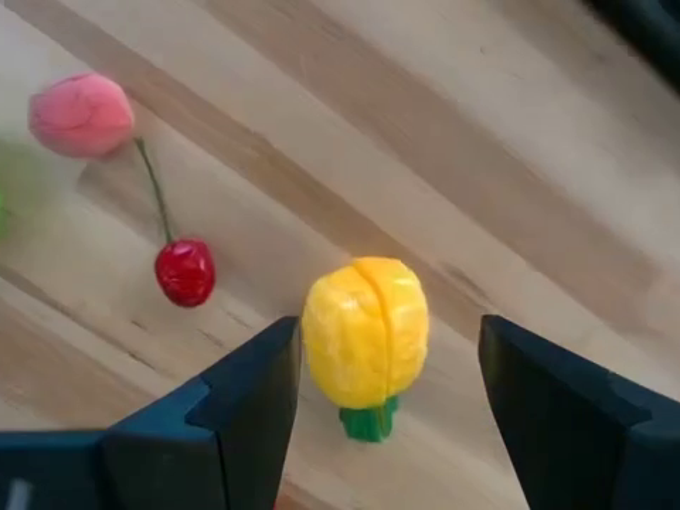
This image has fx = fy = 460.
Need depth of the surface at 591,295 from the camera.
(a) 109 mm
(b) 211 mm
b
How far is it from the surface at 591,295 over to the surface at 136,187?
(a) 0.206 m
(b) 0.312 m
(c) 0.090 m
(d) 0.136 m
a
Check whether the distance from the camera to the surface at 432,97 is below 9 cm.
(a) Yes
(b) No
b
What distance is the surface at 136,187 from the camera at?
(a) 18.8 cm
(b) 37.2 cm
a
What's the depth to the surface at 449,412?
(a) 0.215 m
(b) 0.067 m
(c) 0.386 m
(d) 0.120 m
a
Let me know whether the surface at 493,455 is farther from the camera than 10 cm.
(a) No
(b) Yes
b
